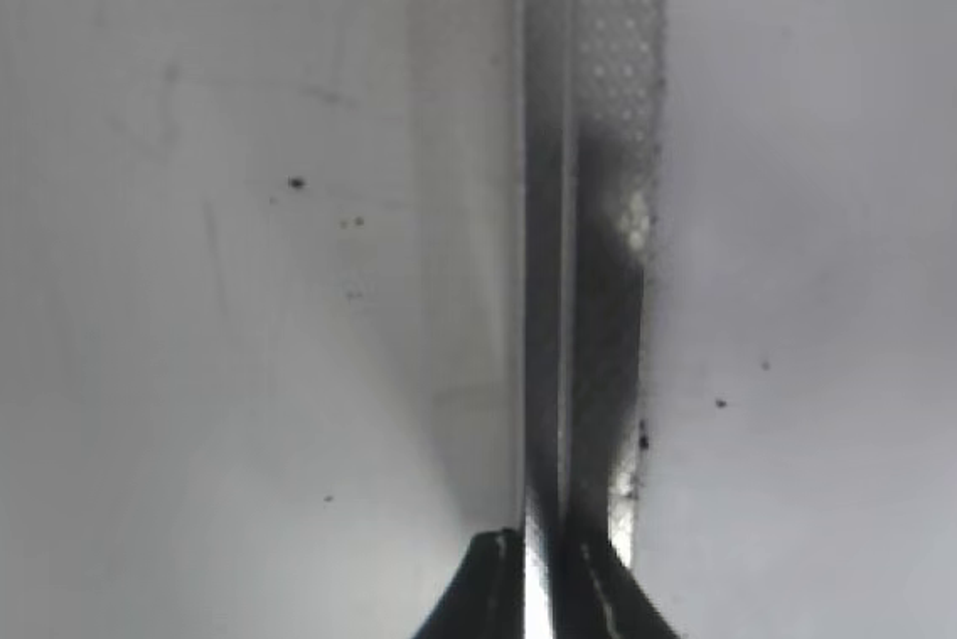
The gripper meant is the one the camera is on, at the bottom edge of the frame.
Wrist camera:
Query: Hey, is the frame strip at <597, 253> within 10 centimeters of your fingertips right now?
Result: yep
